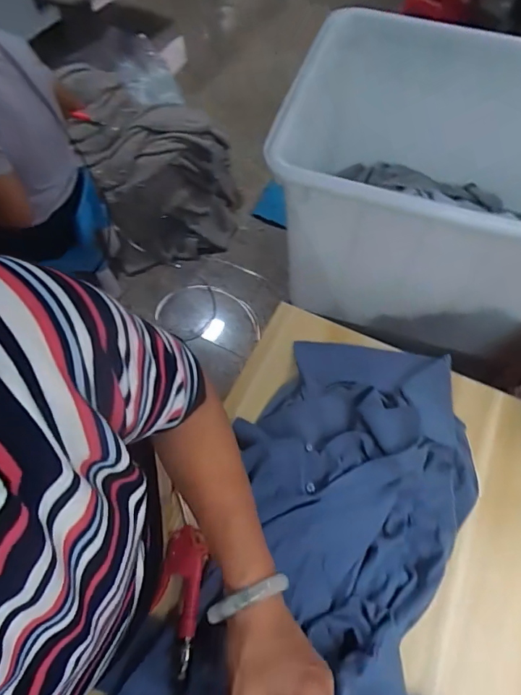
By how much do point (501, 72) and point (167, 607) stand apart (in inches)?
63.05

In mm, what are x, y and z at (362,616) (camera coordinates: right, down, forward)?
(122, 318, 533)

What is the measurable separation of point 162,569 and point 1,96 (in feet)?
3.439

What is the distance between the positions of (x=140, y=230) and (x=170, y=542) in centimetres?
125.4

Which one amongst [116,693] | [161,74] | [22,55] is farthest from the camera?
[161,74]

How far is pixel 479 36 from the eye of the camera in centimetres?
122.4

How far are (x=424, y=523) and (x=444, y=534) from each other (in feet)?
0.093

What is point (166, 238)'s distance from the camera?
164.7 centimetres

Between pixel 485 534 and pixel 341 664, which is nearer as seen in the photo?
pixel 341 664

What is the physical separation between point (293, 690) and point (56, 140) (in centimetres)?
127.9

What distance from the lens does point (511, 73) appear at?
1.280 meters

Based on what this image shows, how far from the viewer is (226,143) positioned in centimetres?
168.4

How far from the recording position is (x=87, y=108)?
1.643 metres

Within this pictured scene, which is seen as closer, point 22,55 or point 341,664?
point 341,664

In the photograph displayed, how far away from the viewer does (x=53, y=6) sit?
6.778ft

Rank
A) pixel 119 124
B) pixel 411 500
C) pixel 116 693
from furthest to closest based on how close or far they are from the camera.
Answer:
1. pixel 119 124
2. pixel 411 500
3. pixel 116 693

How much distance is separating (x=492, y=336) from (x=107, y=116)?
61.31 inches

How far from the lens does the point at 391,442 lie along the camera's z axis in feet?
2.115

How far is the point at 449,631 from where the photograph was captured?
57.5 centimetres

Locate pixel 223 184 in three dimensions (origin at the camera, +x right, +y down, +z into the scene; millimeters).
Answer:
(-143, -643, 1731)

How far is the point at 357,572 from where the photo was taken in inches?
22.43

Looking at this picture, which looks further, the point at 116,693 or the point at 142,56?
the point at 142,56

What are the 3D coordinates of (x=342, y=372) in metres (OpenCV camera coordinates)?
(0.134, 0.040, 0.722)
